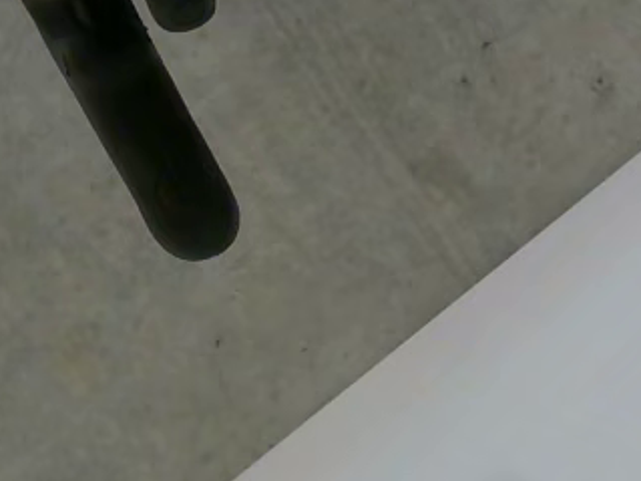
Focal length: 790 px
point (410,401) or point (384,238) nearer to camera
point (410,401)
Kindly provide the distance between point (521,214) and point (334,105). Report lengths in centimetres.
19.8
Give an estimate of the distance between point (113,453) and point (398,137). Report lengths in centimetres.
35.6
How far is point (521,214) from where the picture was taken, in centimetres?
71.5
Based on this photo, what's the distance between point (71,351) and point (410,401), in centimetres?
28.0
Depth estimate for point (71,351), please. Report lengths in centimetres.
65.4
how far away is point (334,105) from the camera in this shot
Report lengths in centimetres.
68.3
